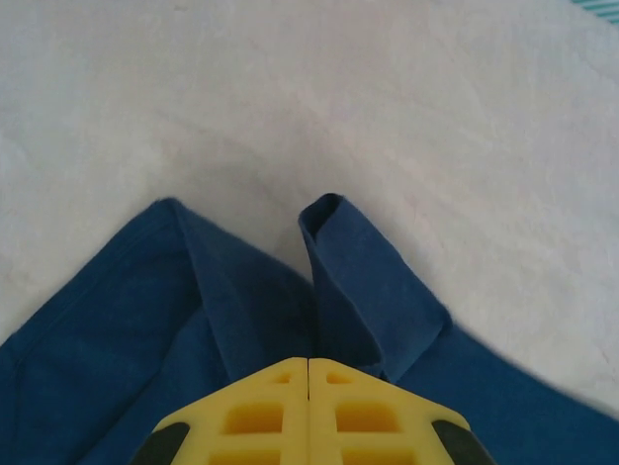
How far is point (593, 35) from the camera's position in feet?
1.027

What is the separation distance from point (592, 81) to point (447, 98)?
12.8 cm

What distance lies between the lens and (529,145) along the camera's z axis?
293mm

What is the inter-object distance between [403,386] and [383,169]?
14.5 centimetres

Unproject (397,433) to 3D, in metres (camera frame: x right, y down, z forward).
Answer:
(0.014, 0.031, 0.060)

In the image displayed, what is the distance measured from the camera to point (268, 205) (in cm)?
25.6

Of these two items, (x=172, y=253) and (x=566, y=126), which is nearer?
(x=172, y=253)

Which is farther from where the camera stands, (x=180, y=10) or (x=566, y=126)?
(x=566, y=126)

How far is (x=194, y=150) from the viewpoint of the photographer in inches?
9.89

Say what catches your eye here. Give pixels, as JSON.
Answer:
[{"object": "navy t-shirt", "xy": [361, 292]}]

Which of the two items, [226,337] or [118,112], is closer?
[226,337]

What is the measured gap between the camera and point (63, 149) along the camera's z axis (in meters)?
0.238

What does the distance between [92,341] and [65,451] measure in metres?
0.061

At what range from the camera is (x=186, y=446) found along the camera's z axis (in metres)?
0.056

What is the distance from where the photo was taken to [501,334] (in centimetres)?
27.3

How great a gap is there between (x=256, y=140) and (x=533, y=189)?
0.207 m

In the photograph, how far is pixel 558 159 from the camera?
0.970ft

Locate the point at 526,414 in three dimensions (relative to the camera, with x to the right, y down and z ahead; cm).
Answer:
(14.9, 12.5, 26.4)
